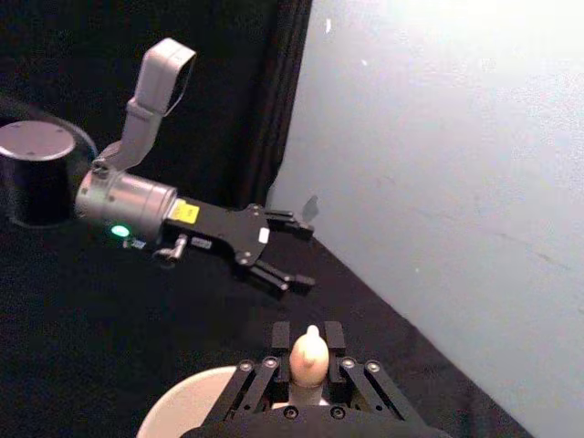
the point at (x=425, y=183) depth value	0.540 m
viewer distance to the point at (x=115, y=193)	0.313 m
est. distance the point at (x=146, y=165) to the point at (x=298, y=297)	0.584 m
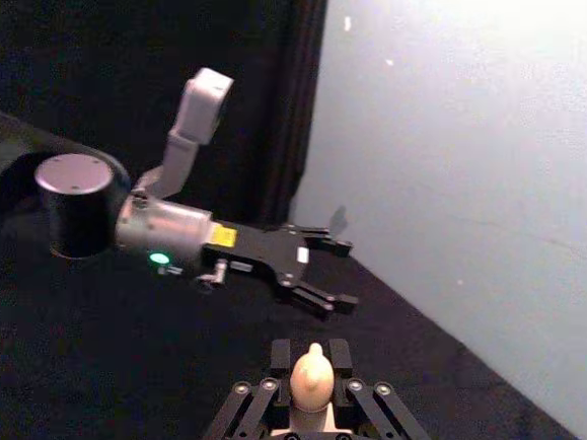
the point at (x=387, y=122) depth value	0.724 m
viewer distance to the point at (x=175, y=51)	0.871 m
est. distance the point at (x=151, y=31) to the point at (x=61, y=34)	0.171 m
